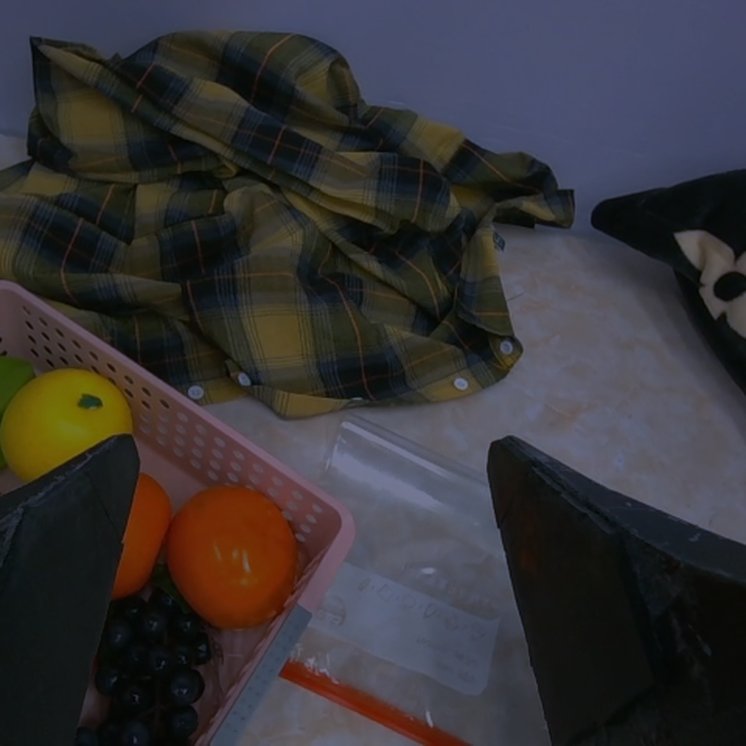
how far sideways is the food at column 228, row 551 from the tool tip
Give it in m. 0.047 m left
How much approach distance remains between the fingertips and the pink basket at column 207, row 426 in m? 0.136 m
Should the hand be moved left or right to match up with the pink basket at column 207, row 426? left
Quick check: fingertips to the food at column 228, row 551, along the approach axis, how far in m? 0.063 m
